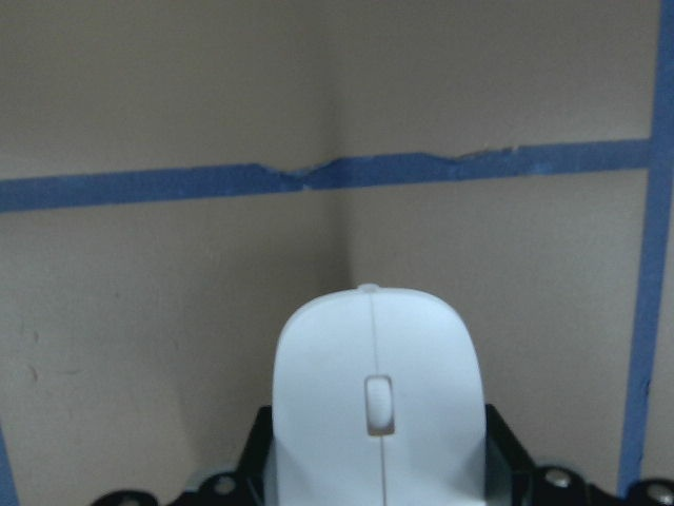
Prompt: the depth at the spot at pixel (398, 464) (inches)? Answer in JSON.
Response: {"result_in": 5.1}

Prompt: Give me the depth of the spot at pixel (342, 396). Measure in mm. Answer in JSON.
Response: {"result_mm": 130}

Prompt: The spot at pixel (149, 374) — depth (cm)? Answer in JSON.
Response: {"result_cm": 17.1}

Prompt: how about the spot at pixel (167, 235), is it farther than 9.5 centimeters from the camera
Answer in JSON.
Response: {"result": true}

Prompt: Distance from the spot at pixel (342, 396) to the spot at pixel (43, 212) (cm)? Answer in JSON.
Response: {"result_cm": 11.1}

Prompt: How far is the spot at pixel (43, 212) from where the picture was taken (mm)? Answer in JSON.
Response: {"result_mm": 156}

